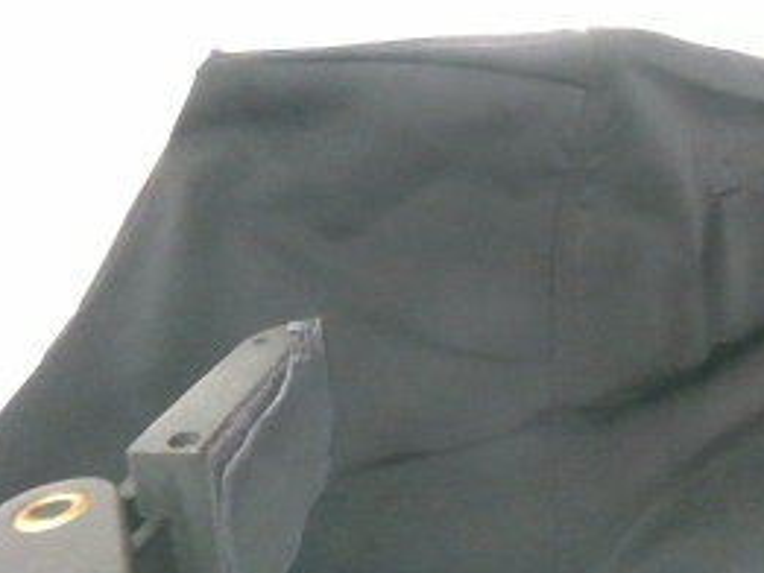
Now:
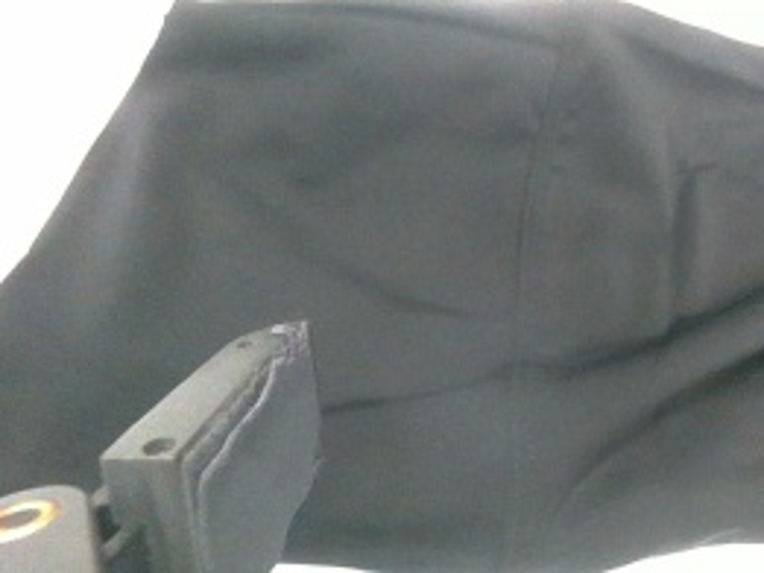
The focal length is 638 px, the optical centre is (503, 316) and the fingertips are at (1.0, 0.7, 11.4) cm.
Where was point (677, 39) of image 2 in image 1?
[698, 63]
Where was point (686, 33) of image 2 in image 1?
[707, 57]
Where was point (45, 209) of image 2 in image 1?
[90, 273]
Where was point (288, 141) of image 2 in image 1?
[321, 191]
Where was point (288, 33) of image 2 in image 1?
[317, 81]
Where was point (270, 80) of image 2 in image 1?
[303, 130]
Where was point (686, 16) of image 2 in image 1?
[707, 40]
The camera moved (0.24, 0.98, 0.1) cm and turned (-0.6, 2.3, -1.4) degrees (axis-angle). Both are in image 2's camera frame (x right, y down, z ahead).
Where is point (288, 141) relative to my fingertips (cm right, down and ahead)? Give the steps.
In image 1: (321, 191)
Lens distortion: small
Without the rotation = (321, 191) rotated by (0.6, -2.3, 1.4) degrees = (296, 178)
Disparity in y = 178 - 141 = 37 px
Pixels from centre = 178 - 316 = -138 px
Depth = (focal length * move down - pixels from centre * move ahead) / disparity = (638 * 0.98 - (-138) * 0.1) / 37 = (625.24 - (-13.8)) / 37 = 639.04 / 37 = 17.3 cm
Right of the camera = (x - centre x) * depth / focal length = (288 - 503) * 17.3 / 638 = -5.8 cm
Down from the camera = (y - centre y) * depth / focal length = (141 - 316) * 17.3 / 638 = -4.7 cm
From the fingertips = (right, down, depth) - fingertips = (-5.8, -4.7, 17.3) - (1.0, 0.7, 11.4) = (-6.8, -5.4, 5.9) cm
Between the fingers? no
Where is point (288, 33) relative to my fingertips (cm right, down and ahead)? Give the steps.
In image 1: (317, 81)
Lens distortion: small
Without the rotation = (317, 81) rotated by (0.6, -2.3, 1.4) degrees = (294, 66)
Disparity in y = 66 - 33 = 33 px
Pixels from centre = 66 - 316 = -250 px
Depth = (focal length * move down - pixels from centre * move ahead) / disparity = (638 * 0.98 - (-250) * 0.1) / 33 = (625.24 - (-25)) / 33 = 650.24 / 33 = 19.7 cm
Right of the camera = (x - centre x) * depth / focal length = (288 - 503) * 19.7 / 638 = -6.6 cm
Down from the camera = (y - centre y) * depth / focal length = (33 - 316) * 19.7 / 638 = -8.7 cm
From the fingertips = (right, down, depth) - fingertips = (-6.6, -8.7, 19.7) - (1.0, 0.7, 11.4) = (-7.6, -9.4, 8.3) cm
Between the fingers? no
